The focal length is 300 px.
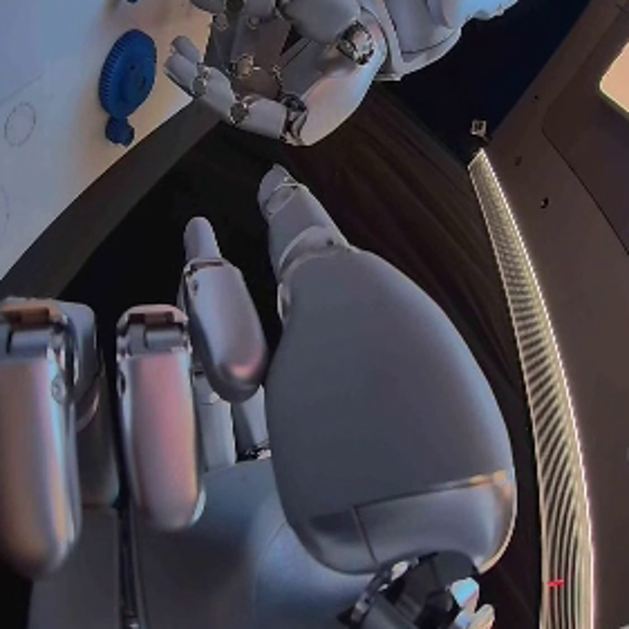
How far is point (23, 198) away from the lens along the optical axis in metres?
0.139

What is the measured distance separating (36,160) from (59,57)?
59 mm

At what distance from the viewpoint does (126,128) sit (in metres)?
0.204

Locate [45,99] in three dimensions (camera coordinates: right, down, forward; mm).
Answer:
(-165, -105, 119)

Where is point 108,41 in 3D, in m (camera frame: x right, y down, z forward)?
(-0.143, -0.154, 0.145)

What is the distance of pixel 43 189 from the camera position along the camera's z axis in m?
0.155

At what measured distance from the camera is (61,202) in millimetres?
183

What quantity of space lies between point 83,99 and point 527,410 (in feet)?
6.011

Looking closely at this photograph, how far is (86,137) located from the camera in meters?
0.177

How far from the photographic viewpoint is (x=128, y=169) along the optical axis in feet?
0.901

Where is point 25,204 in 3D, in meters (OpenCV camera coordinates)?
(-0.201, -0.058, 0.143)

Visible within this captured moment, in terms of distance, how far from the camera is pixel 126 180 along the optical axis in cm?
28.3

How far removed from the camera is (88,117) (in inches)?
6.62

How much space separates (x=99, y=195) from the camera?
0.242 m

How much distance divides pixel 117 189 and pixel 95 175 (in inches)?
2.39
